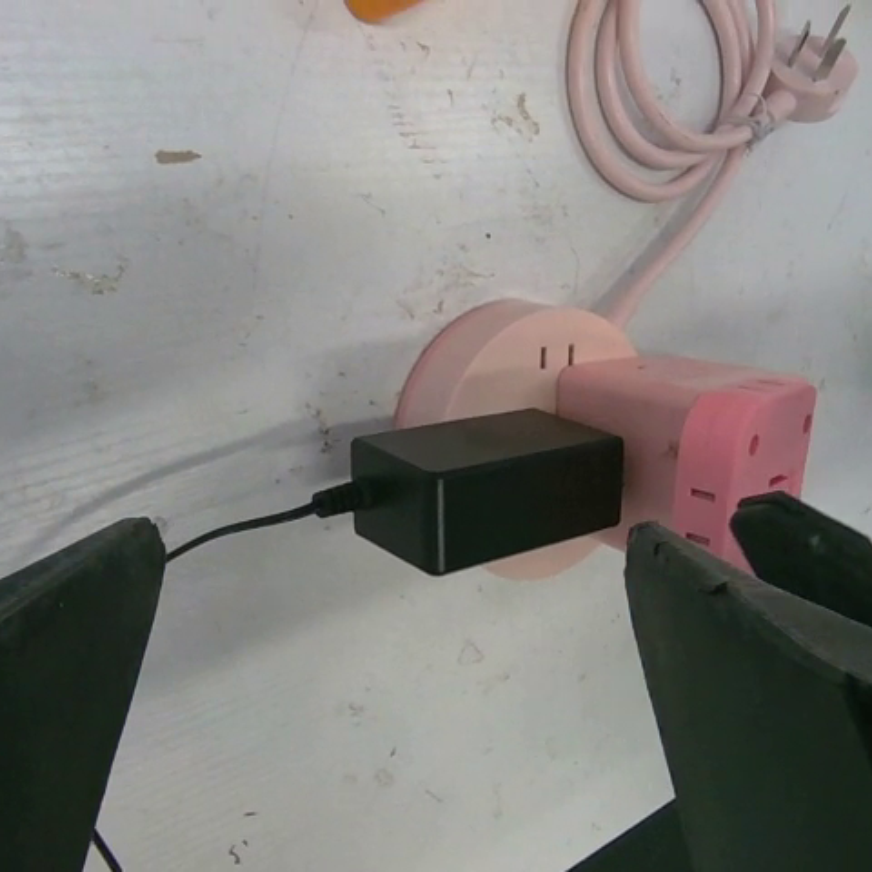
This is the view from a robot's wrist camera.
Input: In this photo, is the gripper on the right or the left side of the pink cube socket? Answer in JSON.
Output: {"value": "left"}
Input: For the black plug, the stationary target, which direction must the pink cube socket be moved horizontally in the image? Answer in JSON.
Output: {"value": "left"}
